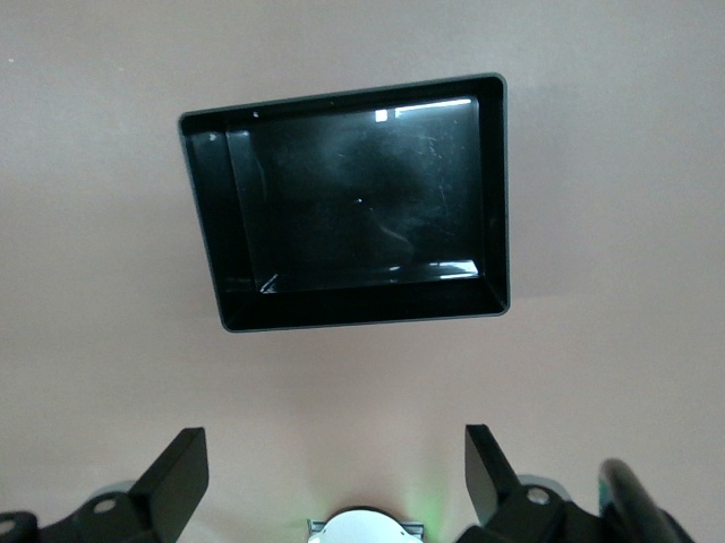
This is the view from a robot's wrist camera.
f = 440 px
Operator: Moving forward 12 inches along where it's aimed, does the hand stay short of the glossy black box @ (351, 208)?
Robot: yes
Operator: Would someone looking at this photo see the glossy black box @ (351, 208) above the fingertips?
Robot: yes
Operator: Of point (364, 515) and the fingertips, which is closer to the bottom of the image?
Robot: point (364, 515)
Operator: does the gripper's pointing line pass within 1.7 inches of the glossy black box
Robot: no
